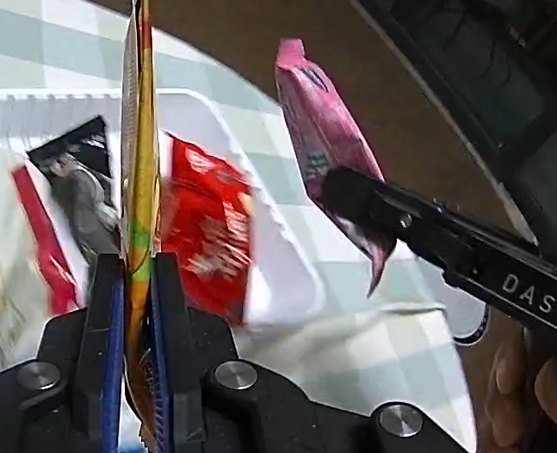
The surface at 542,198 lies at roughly 2247 millimetres from the camera.
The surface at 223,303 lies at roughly 319 millimetres from the camera.
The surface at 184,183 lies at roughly 337 millimetres from the camera.
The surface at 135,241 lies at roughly 113 millimetres from the camera.
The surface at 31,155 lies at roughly 301 millimetres from the camera.
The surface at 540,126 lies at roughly 2236 millimetres from the camera.
